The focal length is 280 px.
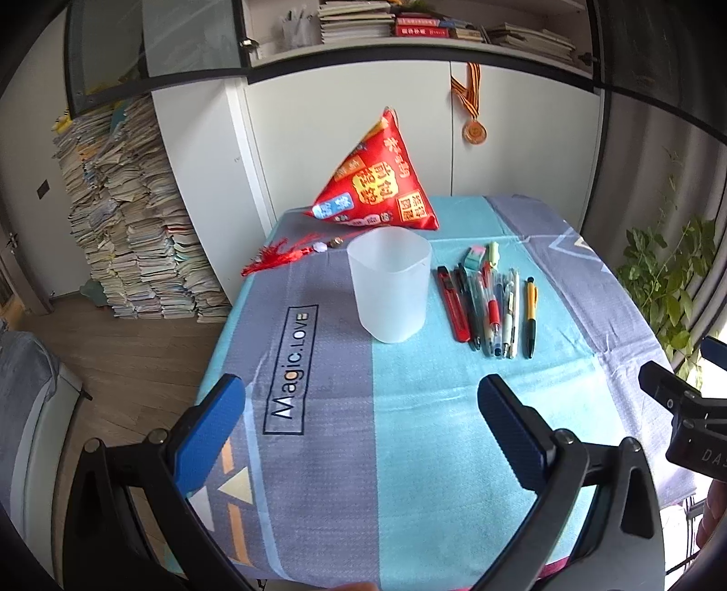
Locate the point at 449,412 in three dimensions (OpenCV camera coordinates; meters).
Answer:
(0.073, 0.100, 0.219)

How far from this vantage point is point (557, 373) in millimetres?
226

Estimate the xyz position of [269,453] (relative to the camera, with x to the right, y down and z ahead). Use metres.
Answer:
(-0.082, 0.135, 0.203)

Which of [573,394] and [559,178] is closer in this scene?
[573,394]

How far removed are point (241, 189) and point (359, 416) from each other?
659 millimetres

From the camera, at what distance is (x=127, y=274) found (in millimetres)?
945

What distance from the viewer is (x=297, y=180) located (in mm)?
704

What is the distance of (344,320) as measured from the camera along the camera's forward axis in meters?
0.31

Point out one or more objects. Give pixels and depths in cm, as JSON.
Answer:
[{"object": "pale green marker", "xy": [493, 252], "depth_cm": 36.5}, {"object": "small eraser", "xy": [472, 259], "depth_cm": 35.9}, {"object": "counter", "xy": [410, 455], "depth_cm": 19.6}]

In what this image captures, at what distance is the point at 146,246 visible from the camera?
852 millimetres

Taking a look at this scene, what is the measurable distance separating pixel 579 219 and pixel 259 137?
1.07 metres

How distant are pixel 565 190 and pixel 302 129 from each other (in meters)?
0.82

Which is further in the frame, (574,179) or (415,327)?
(574,179)

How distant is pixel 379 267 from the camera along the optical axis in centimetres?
28.4

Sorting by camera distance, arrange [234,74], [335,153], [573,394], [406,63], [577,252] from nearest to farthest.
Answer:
[573,394]
[577,252]
[234,74]
[406,63]
[335,153]

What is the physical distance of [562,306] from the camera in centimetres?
29.0

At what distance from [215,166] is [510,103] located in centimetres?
79.8

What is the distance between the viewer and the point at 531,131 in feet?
1.89
